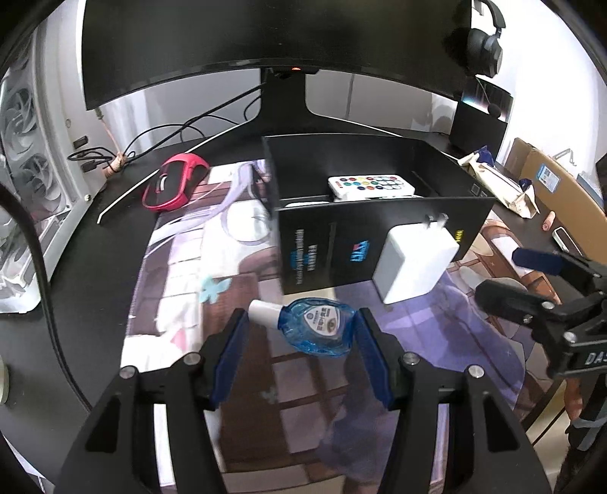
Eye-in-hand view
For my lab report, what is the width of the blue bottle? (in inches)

1 in

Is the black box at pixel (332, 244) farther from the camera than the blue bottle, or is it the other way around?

the black box

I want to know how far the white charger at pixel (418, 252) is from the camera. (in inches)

5 in

